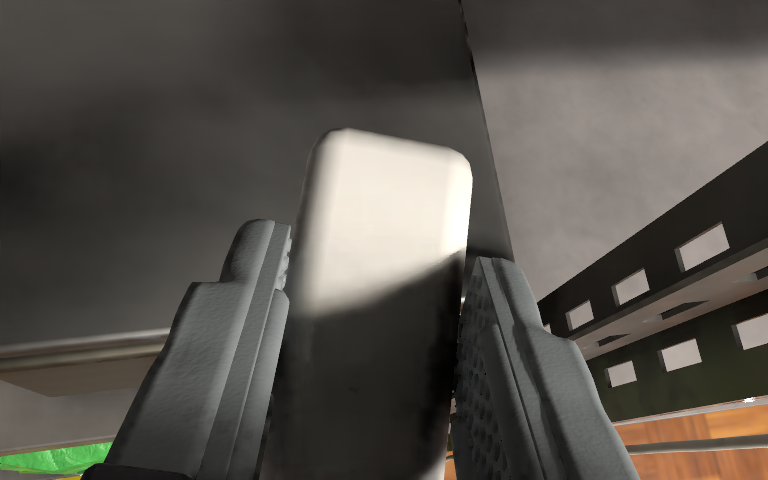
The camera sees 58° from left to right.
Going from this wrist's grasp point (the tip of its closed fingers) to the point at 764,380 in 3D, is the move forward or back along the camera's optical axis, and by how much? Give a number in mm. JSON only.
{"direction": "forward", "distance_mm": 70}

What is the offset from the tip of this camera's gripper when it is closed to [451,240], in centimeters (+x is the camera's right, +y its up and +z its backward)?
(1.7, 1.2, 0.0)

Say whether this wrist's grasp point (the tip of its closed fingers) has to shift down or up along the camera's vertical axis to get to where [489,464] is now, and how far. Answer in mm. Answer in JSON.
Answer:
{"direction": "down", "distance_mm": 25}

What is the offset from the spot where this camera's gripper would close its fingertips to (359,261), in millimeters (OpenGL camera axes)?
(-3, 7, 5)

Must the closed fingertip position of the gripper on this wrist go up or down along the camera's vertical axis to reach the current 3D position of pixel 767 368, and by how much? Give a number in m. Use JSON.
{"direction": "down", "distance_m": 0.029}

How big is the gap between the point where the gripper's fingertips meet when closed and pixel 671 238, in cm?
13.9

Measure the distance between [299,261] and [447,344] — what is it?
3.6 cm

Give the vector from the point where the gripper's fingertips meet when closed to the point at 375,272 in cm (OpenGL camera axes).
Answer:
(0.0, 0.5, 0.6)

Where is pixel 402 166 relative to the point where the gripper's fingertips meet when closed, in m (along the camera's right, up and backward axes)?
(0.007, 0.029, -0.004)

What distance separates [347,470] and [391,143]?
72 millimetres

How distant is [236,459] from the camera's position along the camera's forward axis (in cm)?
8.4

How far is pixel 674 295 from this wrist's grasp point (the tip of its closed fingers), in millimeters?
92

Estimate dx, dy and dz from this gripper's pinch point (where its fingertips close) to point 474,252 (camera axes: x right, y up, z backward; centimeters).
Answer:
(4.6, 0.6, -17.6)

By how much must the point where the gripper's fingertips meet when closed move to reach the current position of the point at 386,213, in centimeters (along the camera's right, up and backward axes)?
(0.3, 1.8, 0.1)

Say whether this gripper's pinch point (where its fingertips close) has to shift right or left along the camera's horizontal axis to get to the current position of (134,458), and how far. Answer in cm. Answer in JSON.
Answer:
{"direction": "left", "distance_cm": 2.6}

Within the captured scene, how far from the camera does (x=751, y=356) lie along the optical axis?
22.8 cm

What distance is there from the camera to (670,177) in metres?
0.521

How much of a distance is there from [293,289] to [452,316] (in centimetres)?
3.5

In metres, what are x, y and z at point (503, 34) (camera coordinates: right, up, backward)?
(0.094, 0.162, -0.543)

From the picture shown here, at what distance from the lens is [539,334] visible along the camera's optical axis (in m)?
0.122
